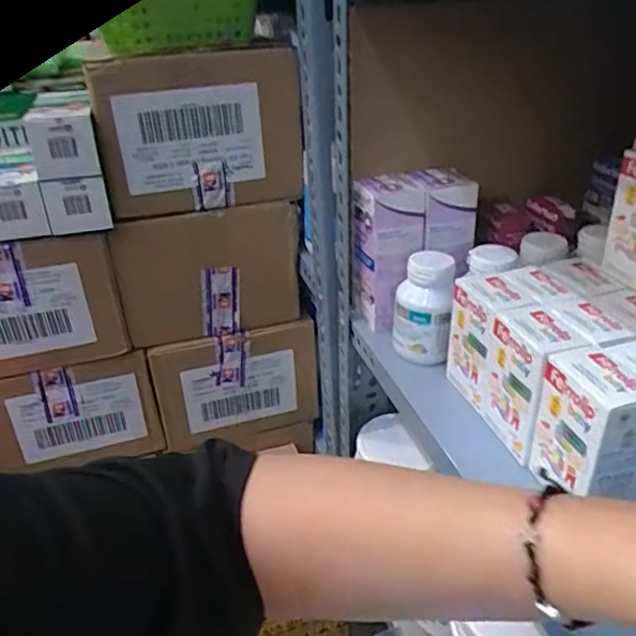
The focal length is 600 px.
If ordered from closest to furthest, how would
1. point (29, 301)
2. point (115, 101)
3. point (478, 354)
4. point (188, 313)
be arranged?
point (478, 354)
point (115, 101)
point (29, 301)
point (188, 313)

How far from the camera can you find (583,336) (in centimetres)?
37.9

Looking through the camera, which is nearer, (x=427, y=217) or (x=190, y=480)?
(x=190, y=480)

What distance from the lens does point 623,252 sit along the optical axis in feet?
1.444

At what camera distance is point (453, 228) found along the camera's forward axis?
0.532 m

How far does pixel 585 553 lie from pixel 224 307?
0.569m

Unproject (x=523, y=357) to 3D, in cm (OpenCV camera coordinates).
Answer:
(13.3, 2.5, 38.7)

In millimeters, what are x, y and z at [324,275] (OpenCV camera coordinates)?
(7, -45, 631)

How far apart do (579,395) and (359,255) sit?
0.260 m

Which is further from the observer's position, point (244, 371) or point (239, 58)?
point (244, 371)

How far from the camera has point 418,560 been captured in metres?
0.260

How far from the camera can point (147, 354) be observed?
729 millimetres

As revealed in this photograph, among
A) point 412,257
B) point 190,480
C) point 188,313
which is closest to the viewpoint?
point 190,480

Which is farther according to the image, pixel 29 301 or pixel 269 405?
pixel 269 405

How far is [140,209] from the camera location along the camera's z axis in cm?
65.0

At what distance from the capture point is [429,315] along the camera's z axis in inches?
19.30

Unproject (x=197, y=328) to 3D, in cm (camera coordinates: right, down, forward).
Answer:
(-14.8, 1.2, 73.2)

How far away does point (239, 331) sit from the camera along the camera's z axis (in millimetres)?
756

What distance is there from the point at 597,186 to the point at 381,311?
253 mm

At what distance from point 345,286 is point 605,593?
0.406m

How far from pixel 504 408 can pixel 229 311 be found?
405mm

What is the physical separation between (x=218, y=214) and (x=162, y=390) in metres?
0.241

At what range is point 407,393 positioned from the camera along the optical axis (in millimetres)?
523
